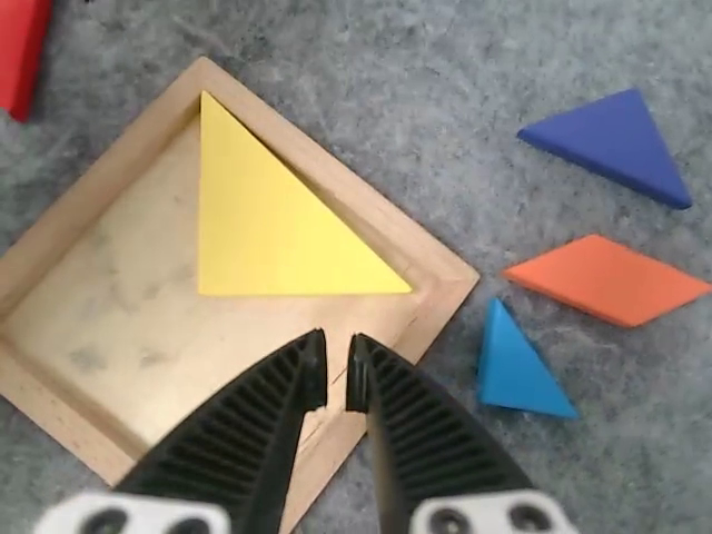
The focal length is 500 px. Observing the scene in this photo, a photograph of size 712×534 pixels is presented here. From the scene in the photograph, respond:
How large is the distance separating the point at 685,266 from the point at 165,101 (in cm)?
19.3

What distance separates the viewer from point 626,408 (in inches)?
6.86

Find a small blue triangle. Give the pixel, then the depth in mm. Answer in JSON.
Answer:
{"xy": [517, 361], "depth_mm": 165}

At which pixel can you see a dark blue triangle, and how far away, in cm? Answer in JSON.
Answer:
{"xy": [612, 146], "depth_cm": 18.1}

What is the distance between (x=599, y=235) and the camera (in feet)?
0.601

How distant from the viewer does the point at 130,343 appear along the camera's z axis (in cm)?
16.1

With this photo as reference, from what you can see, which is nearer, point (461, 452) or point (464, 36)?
point (461, 452)

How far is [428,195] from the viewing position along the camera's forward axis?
0.591 ft

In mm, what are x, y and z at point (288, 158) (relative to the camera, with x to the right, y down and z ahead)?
(-26, -37, 169)

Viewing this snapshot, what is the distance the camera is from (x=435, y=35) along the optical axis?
0.627 feet

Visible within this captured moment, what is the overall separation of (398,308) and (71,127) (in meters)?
0.127

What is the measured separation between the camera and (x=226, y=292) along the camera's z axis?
15.9 centimetres

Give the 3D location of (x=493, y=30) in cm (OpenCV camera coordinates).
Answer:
(4.9, -9.1, 19.4)

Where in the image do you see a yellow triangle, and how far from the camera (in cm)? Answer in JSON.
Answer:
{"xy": [273, 223], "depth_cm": 16.3}

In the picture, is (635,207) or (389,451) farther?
(635,207)

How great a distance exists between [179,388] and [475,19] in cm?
17.1

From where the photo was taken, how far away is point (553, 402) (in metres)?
0.165

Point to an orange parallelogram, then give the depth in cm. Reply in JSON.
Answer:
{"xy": [612, 279], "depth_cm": 17.2}

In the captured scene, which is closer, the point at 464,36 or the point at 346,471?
the point at 346,471

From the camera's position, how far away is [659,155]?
182 mm

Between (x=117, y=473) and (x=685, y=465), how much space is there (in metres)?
0.186
